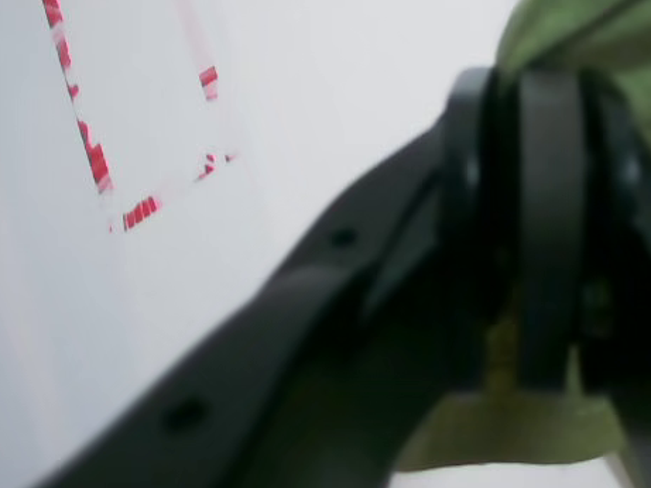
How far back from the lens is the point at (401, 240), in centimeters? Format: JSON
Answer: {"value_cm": 9.0}
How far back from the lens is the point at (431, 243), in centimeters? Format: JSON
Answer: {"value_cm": 8.8}
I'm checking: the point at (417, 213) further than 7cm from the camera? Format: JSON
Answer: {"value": true}
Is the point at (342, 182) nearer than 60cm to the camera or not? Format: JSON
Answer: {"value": true}
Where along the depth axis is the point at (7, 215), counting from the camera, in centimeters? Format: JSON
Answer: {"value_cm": 43.7}
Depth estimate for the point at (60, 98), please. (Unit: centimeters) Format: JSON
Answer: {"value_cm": 41.6}
